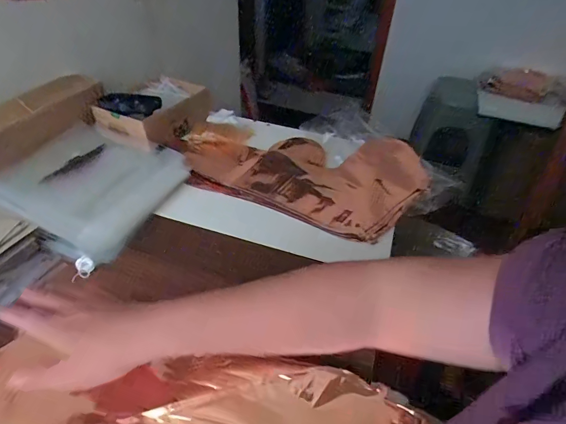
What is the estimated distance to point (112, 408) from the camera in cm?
33.6

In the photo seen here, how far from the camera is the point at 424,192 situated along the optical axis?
0.605 metres

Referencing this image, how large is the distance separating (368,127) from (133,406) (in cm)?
58.2

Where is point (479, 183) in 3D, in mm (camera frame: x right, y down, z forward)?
(315, -46, 578)

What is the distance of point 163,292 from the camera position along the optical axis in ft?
1.505

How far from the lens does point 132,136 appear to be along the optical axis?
62.0cm

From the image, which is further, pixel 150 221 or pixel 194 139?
pixel 194 139

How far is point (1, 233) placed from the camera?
449mm

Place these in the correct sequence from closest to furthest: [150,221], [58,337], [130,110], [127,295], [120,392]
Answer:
1. [58,337]
2. [120,392]
3. [127,295]
4. [150,221]
5. [130,110]

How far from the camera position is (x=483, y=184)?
1.892 feet

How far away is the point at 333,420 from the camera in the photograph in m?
0.342

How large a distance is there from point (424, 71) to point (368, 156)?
193mm

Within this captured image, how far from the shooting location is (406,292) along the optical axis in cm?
31.1

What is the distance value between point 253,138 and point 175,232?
11.28 inches

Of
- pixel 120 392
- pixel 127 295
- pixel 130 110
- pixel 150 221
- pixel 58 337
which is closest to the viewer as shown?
pixel 58 337

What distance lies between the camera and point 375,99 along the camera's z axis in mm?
592

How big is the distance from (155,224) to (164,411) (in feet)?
0.847

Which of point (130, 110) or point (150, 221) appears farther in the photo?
point (130, 110)

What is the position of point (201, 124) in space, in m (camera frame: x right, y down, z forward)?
(-0.152, -0.164, 0.674)

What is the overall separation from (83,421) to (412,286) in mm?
318

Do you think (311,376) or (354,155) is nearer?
(311,376)

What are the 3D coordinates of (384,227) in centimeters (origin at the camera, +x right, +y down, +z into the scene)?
(15.4, 2.4, 54.7)

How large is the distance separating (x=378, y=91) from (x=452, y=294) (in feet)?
1.209
